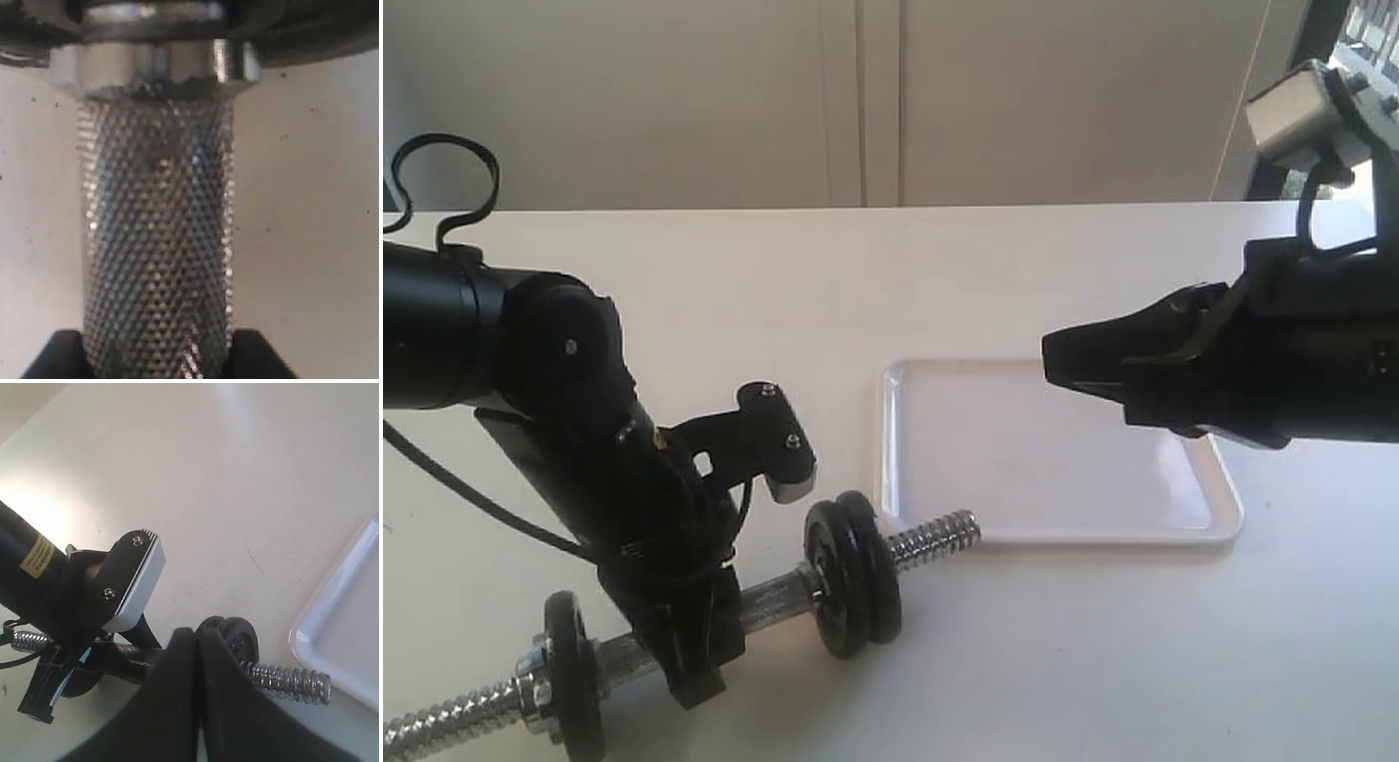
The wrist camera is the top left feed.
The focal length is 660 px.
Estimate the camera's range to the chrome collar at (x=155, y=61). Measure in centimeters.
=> 8.3 centimeters
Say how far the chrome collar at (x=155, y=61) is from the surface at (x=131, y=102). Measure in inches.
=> 0.3 inches
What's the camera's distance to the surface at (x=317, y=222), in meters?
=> 0.157 meters
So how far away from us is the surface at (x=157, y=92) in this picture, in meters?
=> 0.086 meters
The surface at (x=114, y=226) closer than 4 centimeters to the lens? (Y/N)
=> N
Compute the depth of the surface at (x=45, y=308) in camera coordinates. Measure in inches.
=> 5.9 inches
